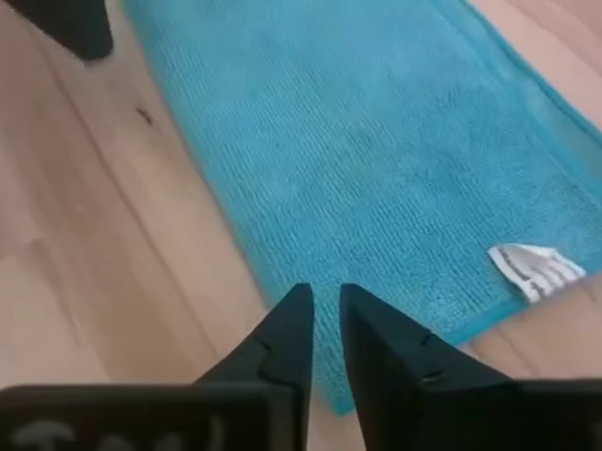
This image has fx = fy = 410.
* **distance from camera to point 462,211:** 16.5 cm.
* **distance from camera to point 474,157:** 17.4 cm.
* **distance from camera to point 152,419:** 3.5 cm.
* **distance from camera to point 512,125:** 18.0 cm.
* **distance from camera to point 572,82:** 19.1 cm.
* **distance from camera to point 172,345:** 14.1 cm.
